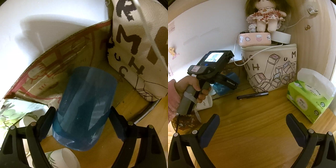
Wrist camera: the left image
Question: Distance of the translucent blue cup located at (85,107) relative to point (96,85), in meters?
Answer: roughly 0.028 meters

Question: Which is farther from the spot the photo was taken from, point (127,109) or the translucent blue cup located at (85,107)?
Answer: point (127,109)

Question: Where along the depth axis is point (66,101), counting from the camera, in meters?
Answer: roughly 0.093 meters

Question: Which is closest to the camera between point (113,90) and point (38,129)?
Answer: point (38,129)

Question: Give the depth of point (98,103) relative to the camera. Report lengths in meters.
Answer: roughly 0.089 meters

Question: does point (96,85) sit further than 0.06 meters away from the lens
Answer: yes

Question: Depth to point (94,74), please. Report lengths in meters.
Answer: roughly 0.095 meters

